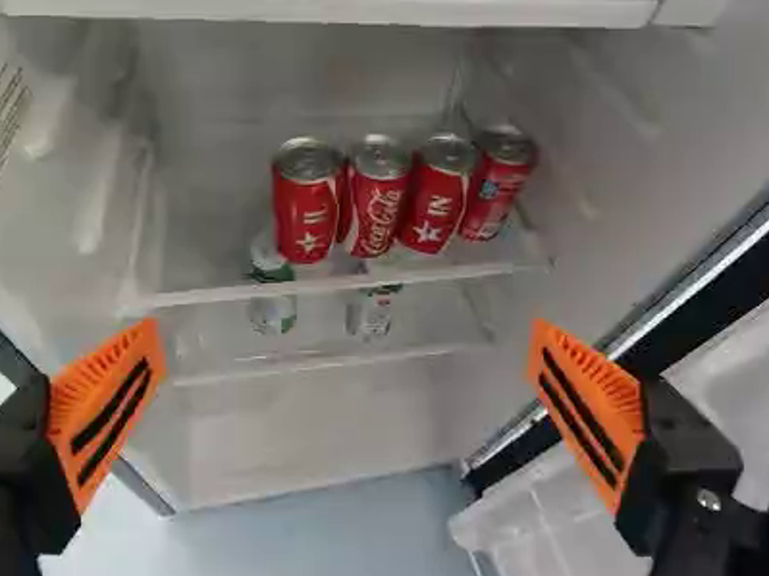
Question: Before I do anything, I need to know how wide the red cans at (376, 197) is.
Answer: 1.7 in or so.

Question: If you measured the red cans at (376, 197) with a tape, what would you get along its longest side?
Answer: around 4.2 in

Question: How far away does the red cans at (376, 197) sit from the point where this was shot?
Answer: About 14.5 in from the camera.

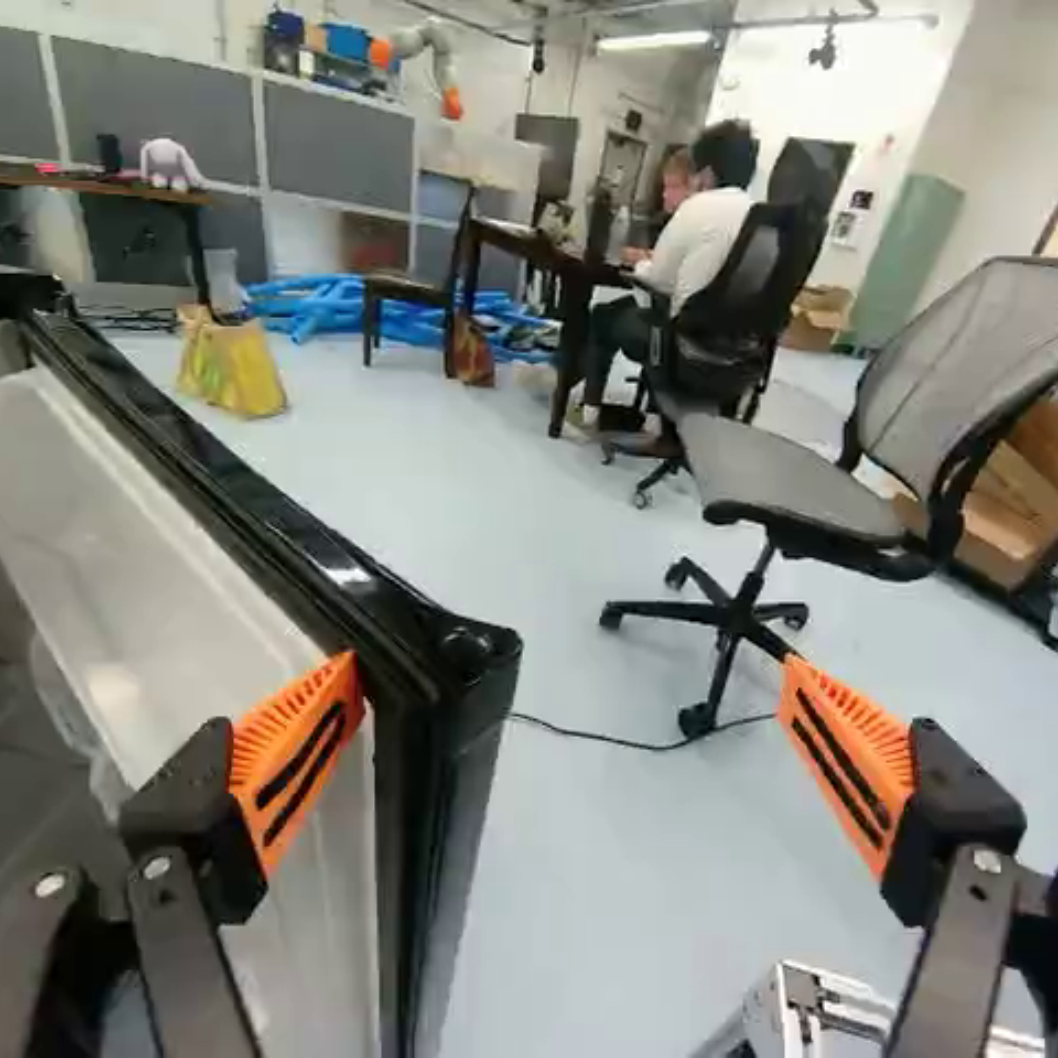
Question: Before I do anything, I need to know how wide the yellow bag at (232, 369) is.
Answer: 16.1 in or so.

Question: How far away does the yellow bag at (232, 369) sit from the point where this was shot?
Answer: About 77.0 in from the camera.

